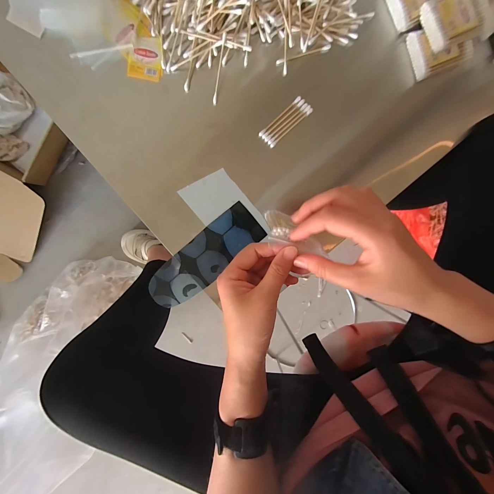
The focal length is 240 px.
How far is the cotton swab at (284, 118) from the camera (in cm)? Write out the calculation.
Edges: (264, 141), (306, 102)
True size ≈ 7.5 cm
Apparent size = sqrt((306 - 264)^2 + (141 - 102)^2) = 57 px
Distance = focal length * true size / apparent size = 240 * 7.5 / 57 = 31.6 cm
